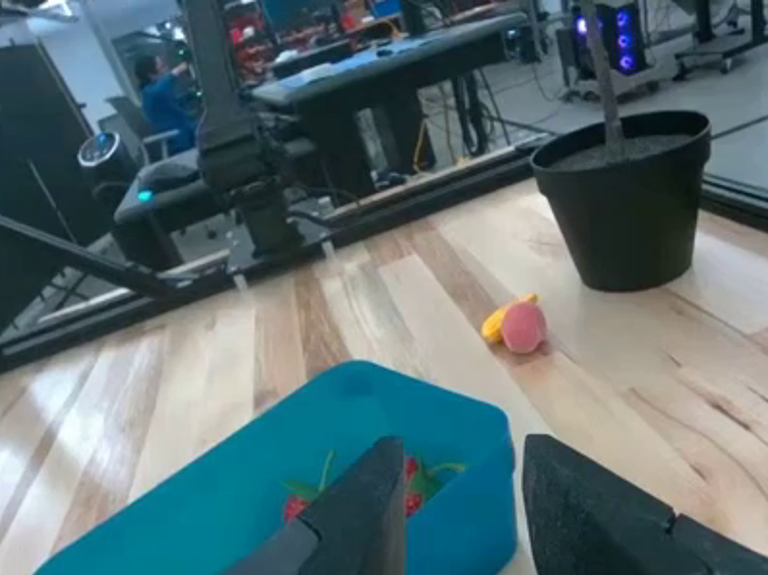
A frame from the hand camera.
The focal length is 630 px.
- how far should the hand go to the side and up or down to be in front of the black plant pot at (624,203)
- 132mm to the right; 2mm up
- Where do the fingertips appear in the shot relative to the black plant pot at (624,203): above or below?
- below
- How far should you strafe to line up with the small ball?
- 69mm to the right
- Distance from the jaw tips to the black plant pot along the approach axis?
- 321mm
